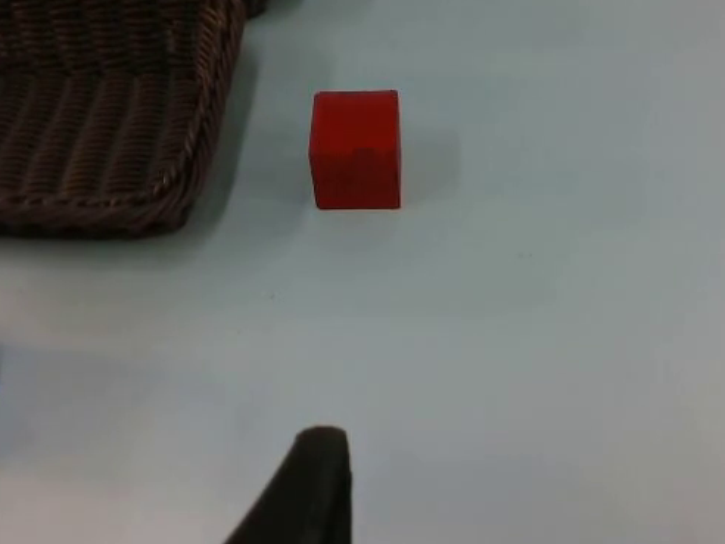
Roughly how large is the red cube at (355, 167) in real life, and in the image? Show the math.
Actual size ~ 6.6 cm
Edges: (355, 92), (355, 208)
Apparent size = 208 - 92 = 116 px
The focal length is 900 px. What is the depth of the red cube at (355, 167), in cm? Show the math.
Depth = focal length * actual size / apparent size = 900 * 6.6 / 116 = 51.2 cm
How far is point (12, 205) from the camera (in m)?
0.450
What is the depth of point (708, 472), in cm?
40.9
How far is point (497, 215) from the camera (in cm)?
51.3
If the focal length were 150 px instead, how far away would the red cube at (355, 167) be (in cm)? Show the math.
Depth = focal length * actual size / apparent size = 150 * 6.6 / 116 = 8.5 cm
